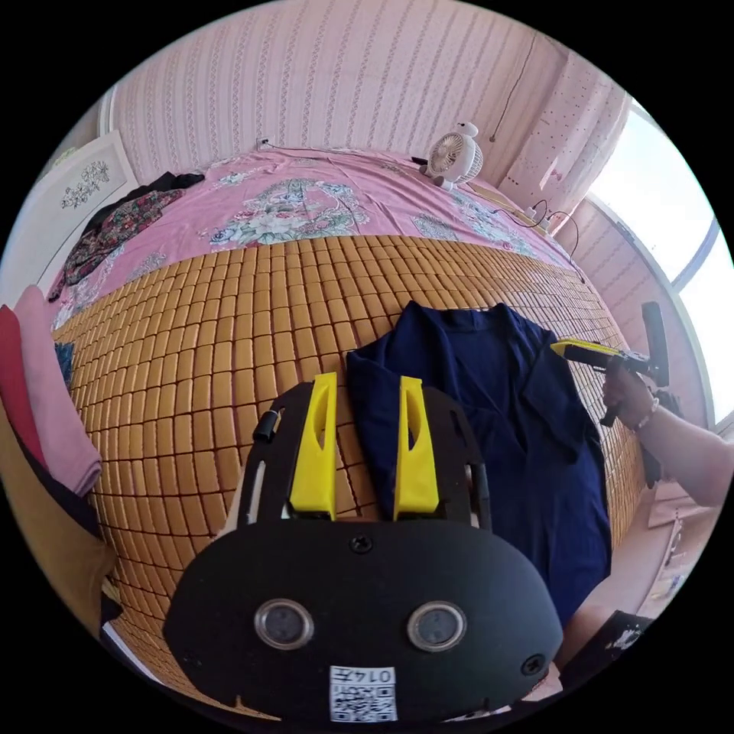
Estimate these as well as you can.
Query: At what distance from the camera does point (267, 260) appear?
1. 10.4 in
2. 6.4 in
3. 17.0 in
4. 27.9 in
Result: 1. 10.4 in
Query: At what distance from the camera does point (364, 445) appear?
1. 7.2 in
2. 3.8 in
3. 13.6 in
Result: 1. 7.2 in
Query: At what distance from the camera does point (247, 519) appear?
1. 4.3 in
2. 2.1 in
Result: 2. 2.1 in
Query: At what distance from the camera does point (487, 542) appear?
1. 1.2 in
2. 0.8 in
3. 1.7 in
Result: 3. 1.7 in
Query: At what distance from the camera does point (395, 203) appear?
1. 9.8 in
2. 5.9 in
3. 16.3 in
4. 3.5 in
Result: 3. 16.3 in
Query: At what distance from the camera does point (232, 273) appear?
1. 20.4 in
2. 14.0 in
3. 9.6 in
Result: 3. 9.6 in
